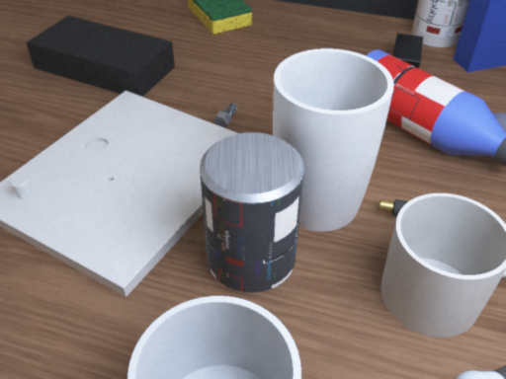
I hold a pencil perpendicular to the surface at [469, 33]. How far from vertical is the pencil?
around 90°
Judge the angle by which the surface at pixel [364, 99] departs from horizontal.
around 89°
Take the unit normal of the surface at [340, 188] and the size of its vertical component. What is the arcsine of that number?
around 3°
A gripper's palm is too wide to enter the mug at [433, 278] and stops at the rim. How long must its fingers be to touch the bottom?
around 72 millimeters
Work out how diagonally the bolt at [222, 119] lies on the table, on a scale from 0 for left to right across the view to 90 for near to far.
around 65°
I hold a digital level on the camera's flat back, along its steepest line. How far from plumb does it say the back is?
around 44°
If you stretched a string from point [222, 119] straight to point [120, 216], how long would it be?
around 166 millimeters
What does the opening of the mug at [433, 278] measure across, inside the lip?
around 74 millimeters
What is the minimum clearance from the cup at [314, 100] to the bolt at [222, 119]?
around 99 millimeters
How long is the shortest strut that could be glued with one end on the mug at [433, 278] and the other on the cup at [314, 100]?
around 48 millimeters
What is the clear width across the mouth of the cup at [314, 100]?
around 83 millimeters
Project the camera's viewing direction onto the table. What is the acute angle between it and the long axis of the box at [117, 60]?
around 65°
